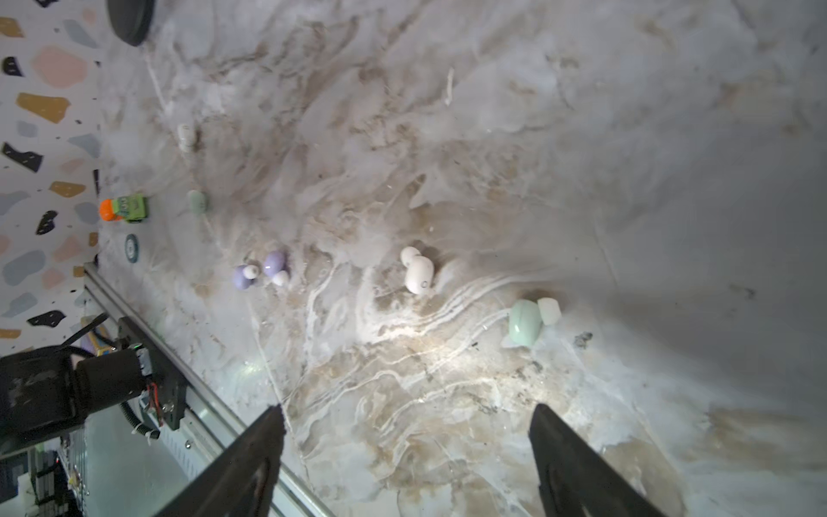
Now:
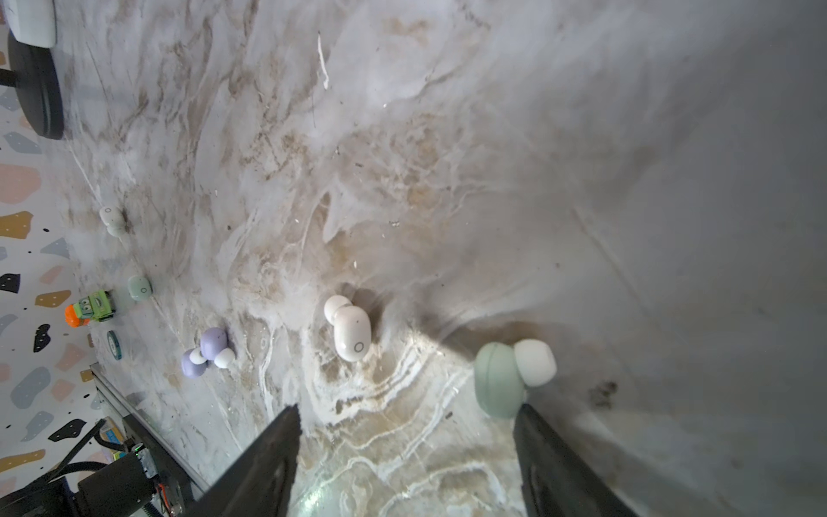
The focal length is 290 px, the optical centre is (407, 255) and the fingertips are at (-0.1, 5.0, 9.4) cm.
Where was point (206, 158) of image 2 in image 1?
[315, 117]
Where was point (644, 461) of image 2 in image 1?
[596, 381]
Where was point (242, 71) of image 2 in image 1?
[376, 66]
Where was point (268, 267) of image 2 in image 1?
[350, 215]
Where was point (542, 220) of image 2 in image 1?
[573, 230]
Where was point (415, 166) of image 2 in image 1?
[499, 175]
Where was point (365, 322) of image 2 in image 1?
[431, 269]
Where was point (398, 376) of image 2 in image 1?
[442, 313]
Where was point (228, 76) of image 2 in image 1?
[361, 65]
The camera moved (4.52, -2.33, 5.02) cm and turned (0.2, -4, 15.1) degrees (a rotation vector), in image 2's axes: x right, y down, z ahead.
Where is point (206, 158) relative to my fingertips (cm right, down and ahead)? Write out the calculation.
Same point in image 1: (315, 117)
Lens distortion: small
Corrected for the turn = (315, 117) rotated by (-0.2, 4, -15.1) degrees = (305, 147)
Disparity in x = 305 - 206 = 99 px
Pixels from centre = 305 - 407 = -102 px
Depth = (focal length * move right - pixels from centre * move ahead) / disparity = (290 * 4.52 - (-102) * 5.02) / 99 = (1310.8 - (-512.04)) / 99 = 1822.84 / 99 = 18.4 cm
Right of the camera ~ -12.8 cm
Down from the camera ~ -5.8 cm
Offset = (right, down, depth) - fingertips = (-12.8, -5.8, 18.4) - (-0.1, 5.0, 9.4) = (-12.7, -10.8, 9.0) cm
Would closing now pinch that exact spot? no
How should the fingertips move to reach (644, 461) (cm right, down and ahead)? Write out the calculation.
Same point in image 1: (596, 381)
Lens distortion: small
Corrected for the turn = (596, 381) rotated by (-0.2, 4, -15.1) degrees = (655, 330)
Disparity in y = 330 - 461 = -131 px
Pixels from centre = 330 - 255 = 75 px
Depth = (focal length * move down - pixels from centre * move ahead) / disparity = (290 * (-2.33) - 75 * 5.02) / (-131) = (-675.7 - 376.5) / (-131) = -1052.2 / (-131) = 8.0 cm
Right of the camera ~ 6.6 cm
Down from the camera ~ 5.3 cm
Offset = (right, down, depth) - fingertips = (6.6, 5.3, 8.0) - (-0.1, 5.0, 9.4) = (6.7, 0.3, -1.4) cm
Would closing now pinch that exact spot? no
